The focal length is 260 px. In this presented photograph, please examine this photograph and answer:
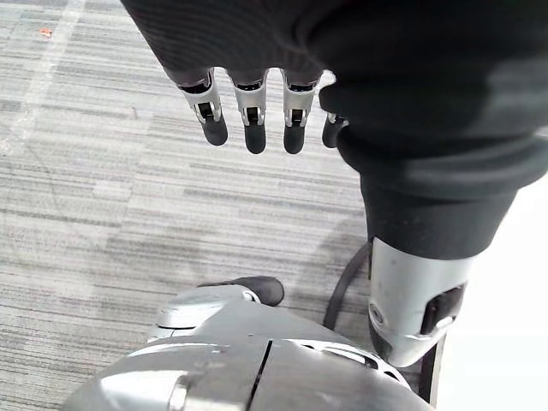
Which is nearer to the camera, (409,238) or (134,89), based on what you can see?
(409,238)

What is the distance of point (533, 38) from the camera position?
4.1 centimetres

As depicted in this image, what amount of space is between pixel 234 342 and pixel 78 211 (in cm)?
56.8

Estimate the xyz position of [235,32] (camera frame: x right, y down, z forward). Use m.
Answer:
(-0.013, -0.051, 0.074)

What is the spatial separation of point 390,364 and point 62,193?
0.716 metres

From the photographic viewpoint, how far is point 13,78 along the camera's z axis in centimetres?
64.3

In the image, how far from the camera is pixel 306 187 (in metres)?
0.612

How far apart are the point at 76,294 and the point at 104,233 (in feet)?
0.431

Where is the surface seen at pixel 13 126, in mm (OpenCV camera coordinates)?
(-642, -208, 609)

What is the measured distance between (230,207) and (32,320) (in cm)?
44.9

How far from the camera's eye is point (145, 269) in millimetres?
544

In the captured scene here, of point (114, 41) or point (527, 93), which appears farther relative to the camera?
point (114, 41)

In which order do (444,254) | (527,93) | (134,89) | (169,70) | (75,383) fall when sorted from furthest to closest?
(134,89) → (75,383) → (169,70) → (444,254) → (527,93)

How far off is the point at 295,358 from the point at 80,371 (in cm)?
55.4

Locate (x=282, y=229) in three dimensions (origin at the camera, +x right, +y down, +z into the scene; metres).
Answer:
(0.001, 0.037, 0.582)

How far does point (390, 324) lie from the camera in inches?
3.62

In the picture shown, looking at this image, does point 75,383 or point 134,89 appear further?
point 134,89

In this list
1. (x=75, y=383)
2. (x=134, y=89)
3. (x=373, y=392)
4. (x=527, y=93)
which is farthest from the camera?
(x=134, y=89)

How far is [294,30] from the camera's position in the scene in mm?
62

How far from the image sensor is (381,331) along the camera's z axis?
97mm

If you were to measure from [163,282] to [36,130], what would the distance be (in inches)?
19.02

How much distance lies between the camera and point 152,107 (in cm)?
64.3

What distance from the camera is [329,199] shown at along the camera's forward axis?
0.608 m
